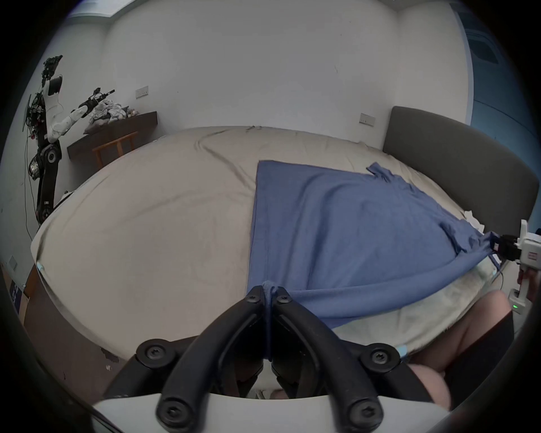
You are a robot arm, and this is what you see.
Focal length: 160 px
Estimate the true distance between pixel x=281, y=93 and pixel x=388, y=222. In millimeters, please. Close to 1302 mm.
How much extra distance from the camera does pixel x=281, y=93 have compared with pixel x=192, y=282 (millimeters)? Around 891 mm, I think.
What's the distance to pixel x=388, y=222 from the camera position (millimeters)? Roughly 290 mm.
